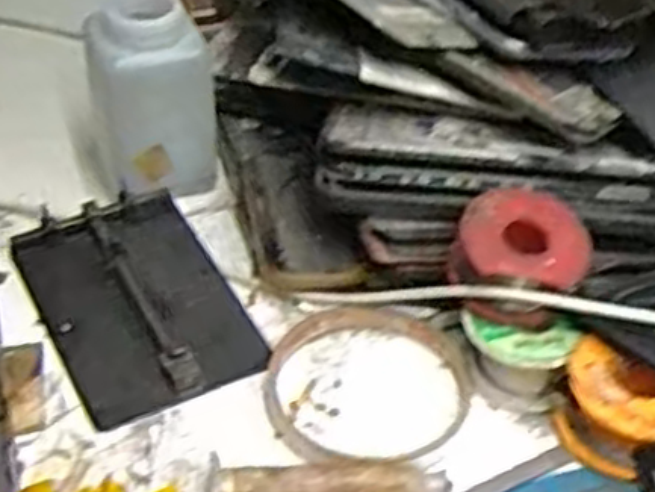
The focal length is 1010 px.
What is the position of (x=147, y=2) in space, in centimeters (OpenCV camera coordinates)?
(-8.6, -11.6, 48.4)

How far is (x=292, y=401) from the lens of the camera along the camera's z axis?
413 mm

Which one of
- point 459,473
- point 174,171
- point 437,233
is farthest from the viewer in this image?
point 174,171

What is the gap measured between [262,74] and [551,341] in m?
0.20

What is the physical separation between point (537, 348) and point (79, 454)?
0.603 feet

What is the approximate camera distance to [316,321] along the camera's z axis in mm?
439

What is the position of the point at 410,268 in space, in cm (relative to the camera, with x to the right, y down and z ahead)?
(3.5, 1.0, 42.8)

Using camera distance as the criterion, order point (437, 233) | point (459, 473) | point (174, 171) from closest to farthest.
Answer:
1. point (459, 473)
2. point (437, 233)
3. point (174, 171)

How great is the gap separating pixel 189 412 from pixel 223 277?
0.08 m

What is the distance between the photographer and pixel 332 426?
404 millimetres

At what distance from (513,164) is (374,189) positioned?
62 millimetres

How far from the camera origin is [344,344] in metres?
0.44

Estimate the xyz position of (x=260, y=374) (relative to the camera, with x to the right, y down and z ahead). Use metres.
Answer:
(-0.028, 0.054, 0.424)

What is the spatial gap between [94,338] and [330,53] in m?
0.16

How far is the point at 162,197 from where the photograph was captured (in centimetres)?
49.2

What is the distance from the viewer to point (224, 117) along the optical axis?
535 millimetres

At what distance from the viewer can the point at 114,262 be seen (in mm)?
456

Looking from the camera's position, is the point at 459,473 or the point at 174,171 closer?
the point at 459,473

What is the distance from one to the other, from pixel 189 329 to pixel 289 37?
0.448 ft

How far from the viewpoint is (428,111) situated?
47.8 cm

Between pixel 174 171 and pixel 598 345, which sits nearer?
pixel 598 345

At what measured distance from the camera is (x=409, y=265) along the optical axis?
16.86 inches

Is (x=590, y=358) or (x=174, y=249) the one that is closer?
(x=590, y=358)
